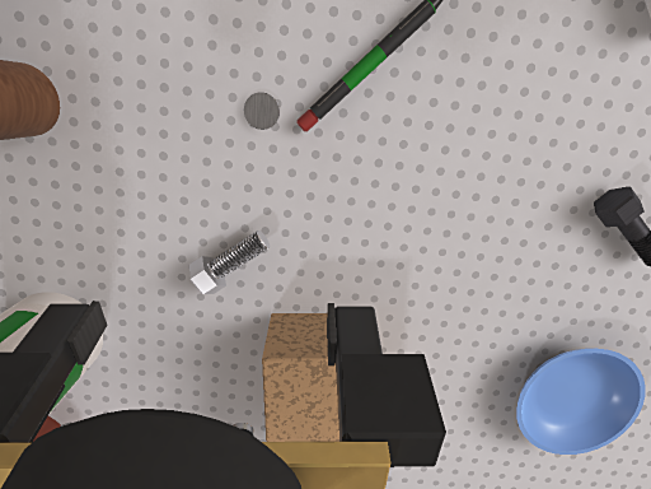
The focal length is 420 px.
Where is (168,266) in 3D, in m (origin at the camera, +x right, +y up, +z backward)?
(-0.090, -0.013, -0.242)

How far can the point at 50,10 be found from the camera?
20.0cm

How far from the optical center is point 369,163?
0.742ft

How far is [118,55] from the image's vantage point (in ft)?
0.678

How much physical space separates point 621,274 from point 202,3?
273mm

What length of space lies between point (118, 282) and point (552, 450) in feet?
0.945

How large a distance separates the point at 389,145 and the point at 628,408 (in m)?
0.224

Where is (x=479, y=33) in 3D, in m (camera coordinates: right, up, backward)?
(0.076, 0.103, -0.207)

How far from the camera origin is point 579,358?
0.264m

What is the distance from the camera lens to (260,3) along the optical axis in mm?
201

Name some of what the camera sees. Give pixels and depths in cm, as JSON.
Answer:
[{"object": "coin", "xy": [261, 111], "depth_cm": 21.4}, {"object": "box", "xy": [299, 380], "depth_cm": 21.1}, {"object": "bolt", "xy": [215, 270], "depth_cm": 22.9}, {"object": "bowl", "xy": [580, 401], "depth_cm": 27.4}, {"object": "pen", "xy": [369, 63], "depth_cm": 20.3}]

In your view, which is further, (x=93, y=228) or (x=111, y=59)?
(x=93, y=228)

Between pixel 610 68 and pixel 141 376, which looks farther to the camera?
pixel 141 376

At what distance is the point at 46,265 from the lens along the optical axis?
24.0 cm

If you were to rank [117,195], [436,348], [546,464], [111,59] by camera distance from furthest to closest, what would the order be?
1. [546,464]
2. [436,348]
3. [117,195]
4. [111,59]

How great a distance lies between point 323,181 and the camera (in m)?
0.229

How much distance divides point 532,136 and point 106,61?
220 millimetres

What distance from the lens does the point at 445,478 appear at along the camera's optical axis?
11.72 inches
